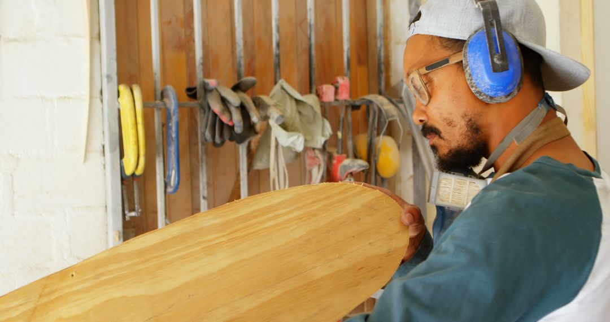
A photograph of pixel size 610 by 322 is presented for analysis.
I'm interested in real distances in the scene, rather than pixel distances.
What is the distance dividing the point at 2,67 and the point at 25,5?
0.78 ft

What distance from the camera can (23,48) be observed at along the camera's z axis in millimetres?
1796

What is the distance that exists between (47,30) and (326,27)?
1.37 m

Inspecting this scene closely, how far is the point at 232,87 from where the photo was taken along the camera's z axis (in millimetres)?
2105

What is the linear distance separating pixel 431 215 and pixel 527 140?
1.62 meters

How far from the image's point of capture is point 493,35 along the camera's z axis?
1.03m

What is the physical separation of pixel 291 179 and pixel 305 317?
169 cm

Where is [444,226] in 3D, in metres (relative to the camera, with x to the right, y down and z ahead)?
(0.42, 0.20, 1.50)

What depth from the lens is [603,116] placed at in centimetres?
195

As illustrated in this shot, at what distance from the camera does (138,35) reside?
7.21ft

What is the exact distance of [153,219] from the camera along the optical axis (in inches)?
88.7

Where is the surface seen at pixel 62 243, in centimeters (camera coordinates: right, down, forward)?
(-89, 30, 185)

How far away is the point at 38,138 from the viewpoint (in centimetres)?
182

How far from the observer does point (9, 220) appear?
178 centimetres

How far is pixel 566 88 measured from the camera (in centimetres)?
128

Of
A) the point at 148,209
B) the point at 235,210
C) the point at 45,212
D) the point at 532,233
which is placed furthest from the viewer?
the point at 148,209

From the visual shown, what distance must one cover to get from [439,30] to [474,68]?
0.50ft

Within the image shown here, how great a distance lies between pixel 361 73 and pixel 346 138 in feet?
1.42

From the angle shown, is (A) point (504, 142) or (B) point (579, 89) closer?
(A) point (504, 142)

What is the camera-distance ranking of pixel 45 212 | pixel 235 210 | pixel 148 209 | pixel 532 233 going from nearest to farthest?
pixel 532 233
pixel 235 210
pixel 45 212
pixel 148 209

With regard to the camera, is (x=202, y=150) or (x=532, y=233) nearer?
(x=532, y=233)

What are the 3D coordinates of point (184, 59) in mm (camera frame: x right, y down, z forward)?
(-552, -466, 2305)
